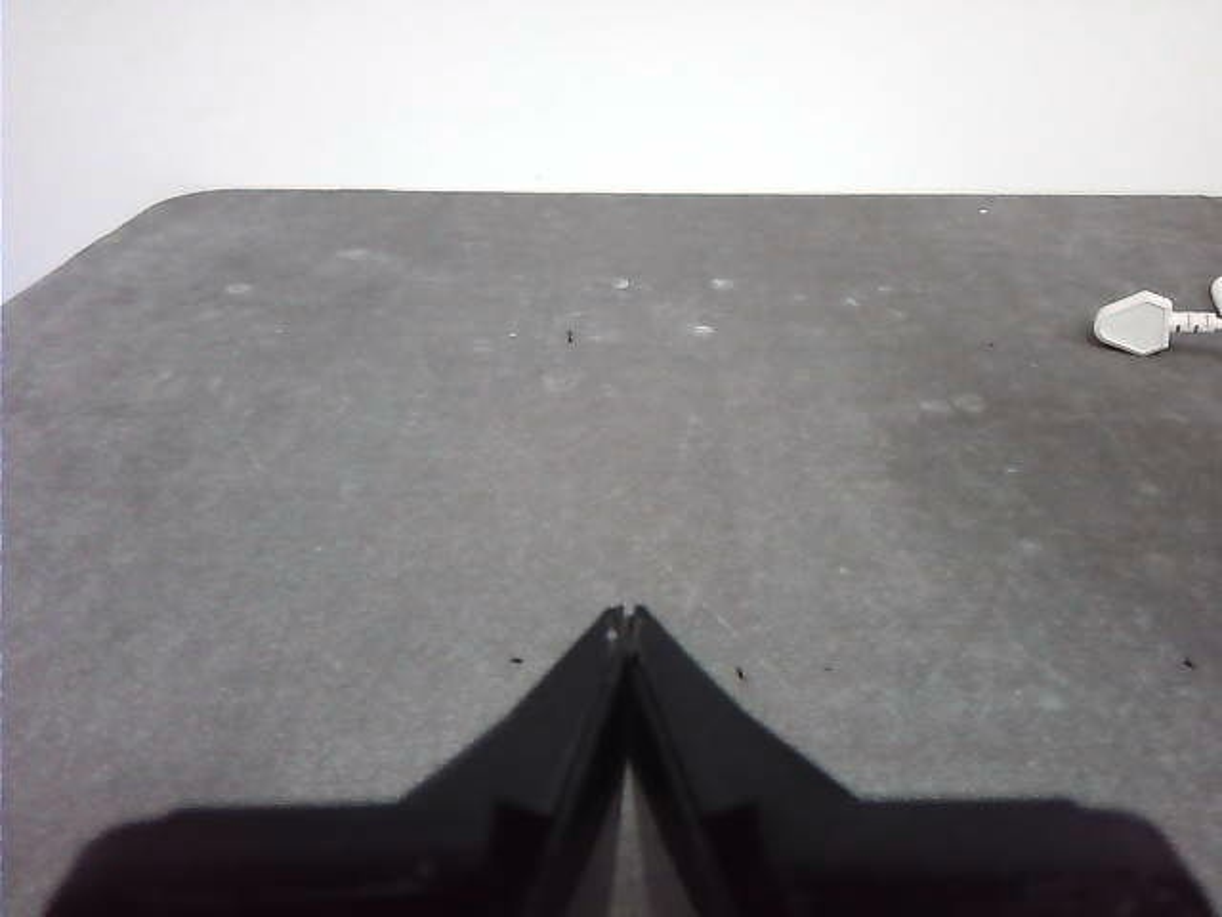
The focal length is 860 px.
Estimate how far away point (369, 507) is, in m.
0.34
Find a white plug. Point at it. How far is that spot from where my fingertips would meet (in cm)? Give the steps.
Where the fingertips would meet: at (625, 634), depth ≈ 13.3 cm
White plug: at (1138, 323), depth ≈ 46.4 cm
Forward = object depth − fingertip depth = 46.4 − 13.3 = 33.1 cm
Right of the fingertips ≈ 27.3 cm
Down from the fingertips ≈ -9.9 cm
Total distance = √(forward² + right² + down²) = √(33.1² + 27.3² + (-9.9)²) = 44.0 cm
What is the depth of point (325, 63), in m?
0.66
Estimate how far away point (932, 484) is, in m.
0.36
